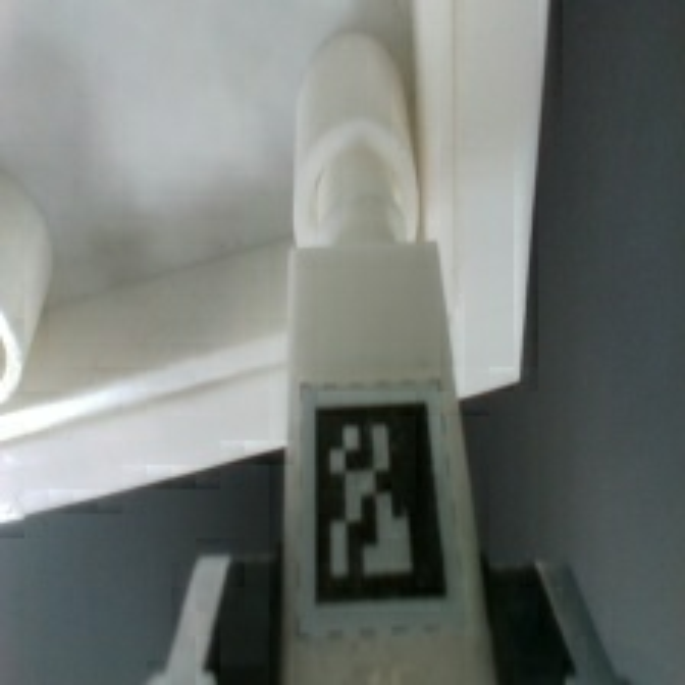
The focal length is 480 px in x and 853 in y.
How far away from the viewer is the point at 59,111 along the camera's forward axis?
139 mm

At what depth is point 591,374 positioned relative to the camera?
0.203m

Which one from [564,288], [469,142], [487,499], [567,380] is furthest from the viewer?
[487,499]

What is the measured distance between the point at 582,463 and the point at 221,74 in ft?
0.612

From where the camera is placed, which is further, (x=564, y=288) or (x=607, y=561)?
(x=607, y=561)

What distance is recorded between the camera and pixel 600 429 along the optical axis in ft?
0.714

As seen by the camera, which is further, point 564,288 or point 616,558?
point 616,558

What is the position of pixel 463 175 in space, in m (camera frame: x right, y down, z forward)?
(0.030, -0.024, 0.125)

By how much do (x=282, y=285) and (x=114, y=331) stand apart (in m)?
0.055

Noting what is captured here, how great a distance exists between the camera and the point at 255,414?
15.5 centimetres

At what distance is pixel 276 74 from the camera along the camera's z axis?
0.139 m

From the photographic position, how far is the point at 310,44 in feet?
0.446

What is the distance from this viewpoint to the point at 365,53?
130 millimetres

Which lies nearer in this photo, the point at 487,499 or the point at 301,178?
the point at 301,178

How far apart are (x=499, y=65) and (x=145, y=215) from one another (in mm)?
109

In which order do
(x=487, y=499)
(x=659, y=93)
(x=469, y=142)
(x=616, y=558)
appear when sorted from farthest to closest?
(x=616, y=558) > (x=487, y=499) > (x=659, y=93) > (x=469, y=142)

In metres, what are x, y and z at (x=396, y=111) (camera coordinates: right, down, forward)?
(0.013, -0.033, 0.126)

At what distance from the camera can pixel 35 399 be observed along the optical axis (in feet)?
0.491

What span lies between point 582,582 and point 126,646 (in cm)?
25.3

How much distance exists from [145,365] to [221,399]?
23 mm

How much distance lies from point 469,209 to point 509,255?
16mm

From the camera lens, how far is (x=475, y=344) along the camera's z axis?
0.149 m

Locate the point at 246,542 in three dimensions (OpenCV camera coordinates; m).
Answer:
(-0.049, 0.056, 0.235)
